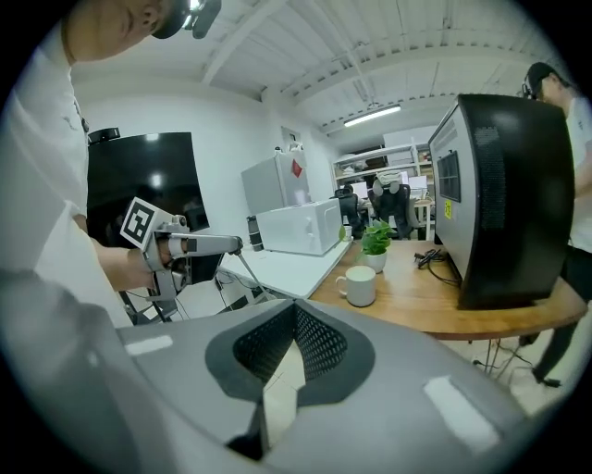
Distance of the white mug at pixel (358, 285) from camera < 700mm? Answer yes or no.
yes
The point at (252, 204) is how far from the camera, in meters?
1.448m
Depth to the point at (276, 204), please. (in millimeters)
1293mm
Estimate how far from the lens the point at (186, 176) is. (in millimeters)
740mm
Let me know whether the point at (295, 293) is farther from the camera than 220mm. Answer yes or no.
yes
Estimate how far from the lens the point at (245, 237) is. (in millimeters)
1463mm
